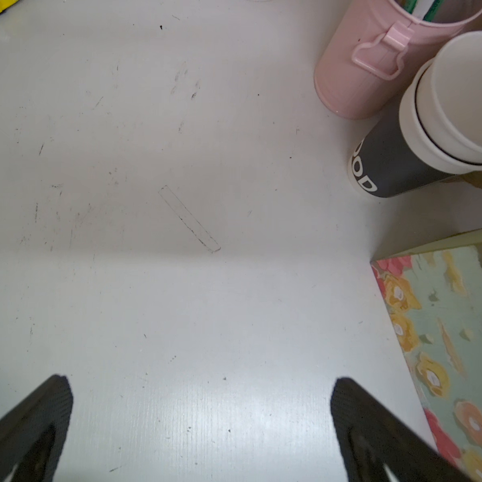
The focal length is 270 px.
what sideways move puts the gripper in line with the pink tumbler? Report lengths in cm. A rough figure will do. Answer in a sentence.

Lining my fingers up with the pink tumbler takes a sideways move of 15 cm right.

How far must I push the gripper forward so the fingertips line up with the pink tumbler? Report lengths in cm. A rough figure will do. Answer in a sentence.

The forward offset of the pink tumbler from the gripper's fingertips along the gripper's axis is 21 cm.

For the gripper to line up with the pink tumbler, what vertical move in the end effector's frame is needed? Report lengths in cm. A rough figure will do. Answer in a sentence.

The gripper's vertical error to the pink tumbler, expressed in its own frame, is 12 cm up.

